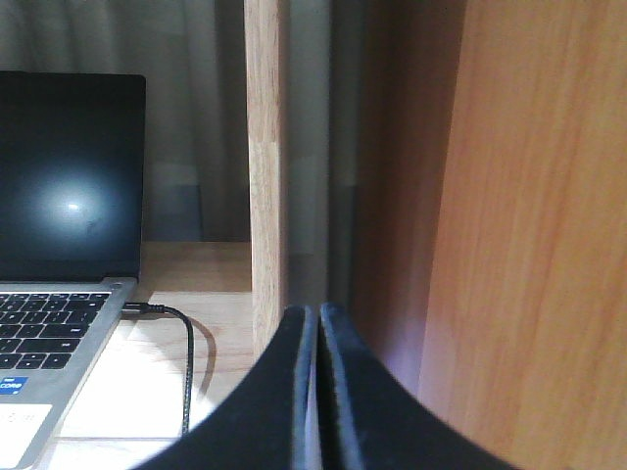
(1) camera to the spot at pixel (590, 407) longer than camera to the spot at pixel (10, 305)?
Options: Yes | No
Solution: No
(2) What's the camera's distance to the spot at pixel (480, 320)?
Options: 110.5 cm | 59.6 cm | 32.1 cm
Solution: 32.1 cm
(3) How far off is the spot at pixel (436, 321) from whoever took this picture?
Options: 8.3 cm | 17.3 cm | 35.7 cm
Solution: 35.7 cm
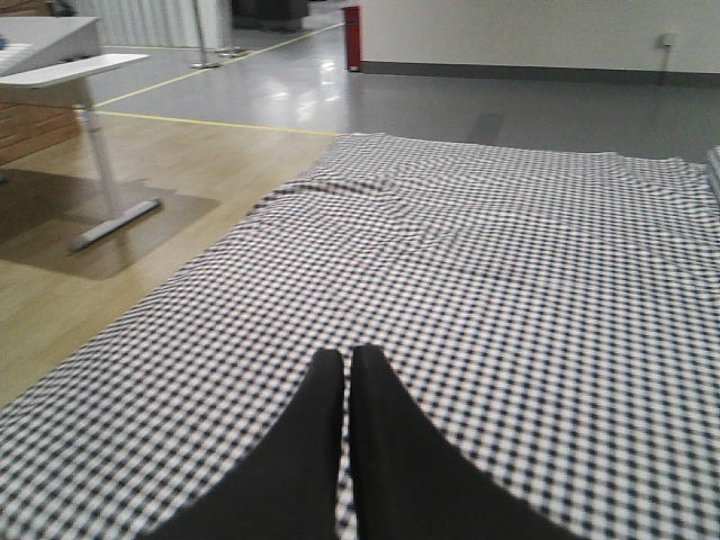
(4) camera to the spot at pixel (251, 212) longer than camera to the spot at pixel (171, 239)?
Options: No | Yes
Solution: No
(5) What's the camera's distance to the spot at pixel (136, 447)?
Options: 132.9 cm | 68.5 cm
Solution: 68.5 cm
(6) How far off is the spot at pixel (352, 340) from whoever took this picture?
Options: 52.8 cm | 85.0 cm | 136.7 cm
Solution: 85.0 cm
